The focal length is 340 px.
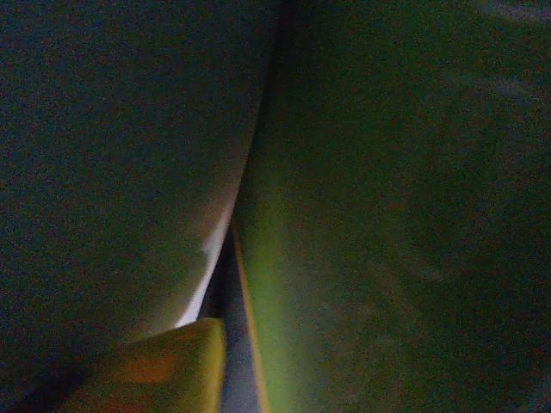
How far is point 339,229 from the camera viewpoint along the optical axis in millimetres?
99

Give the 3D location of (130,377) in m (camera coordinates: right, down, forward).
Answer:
(-0.028, 0.032, 0.064)

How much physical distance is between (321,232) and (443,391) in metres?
0.055

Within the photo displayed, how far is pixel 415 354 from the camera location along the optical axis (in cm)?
7.2

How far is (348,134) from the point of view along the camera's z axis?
0.096 m

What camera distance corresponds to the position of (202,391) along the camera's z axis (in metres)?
0.067

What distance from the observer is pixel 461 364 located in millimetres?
65

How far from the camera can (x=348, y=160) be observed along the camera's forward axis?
97mm

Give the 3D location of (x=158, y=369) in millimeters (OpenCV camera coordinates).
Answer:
(-24, 33, 69)

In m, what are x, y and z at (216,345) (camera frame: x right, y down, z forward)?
(-0.014, 0.032, 0.079)

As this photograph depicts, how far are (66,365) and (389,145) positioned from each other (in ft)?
0.296

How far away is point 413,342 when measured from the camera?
0.074 metres

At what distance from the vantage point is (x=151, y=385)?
0.201 feet

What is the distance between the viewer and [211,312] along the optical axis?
0.183 meters
